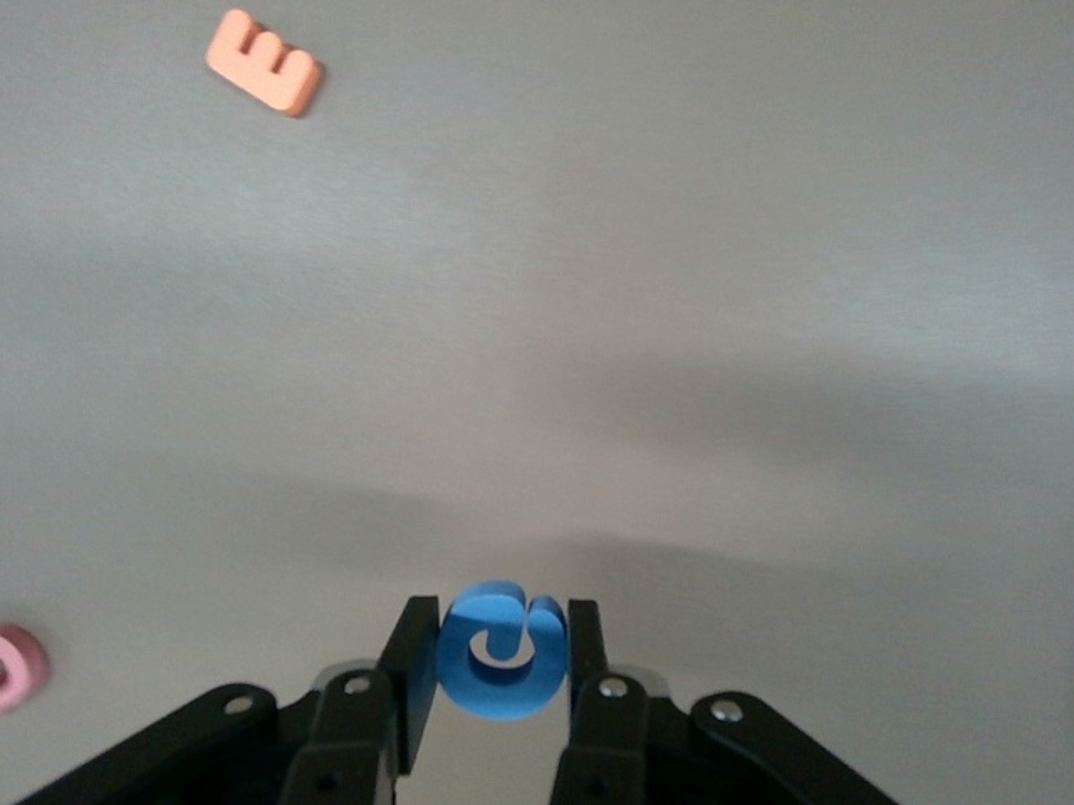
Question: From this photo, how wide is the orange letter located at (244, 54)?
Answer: 2.0 centimeters.

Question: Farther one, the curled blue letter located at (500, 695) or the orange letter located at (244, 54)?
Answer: The orange letter.

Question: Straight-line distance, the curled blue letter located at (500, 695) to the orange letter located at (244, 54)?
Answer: 20.7 centimeters.

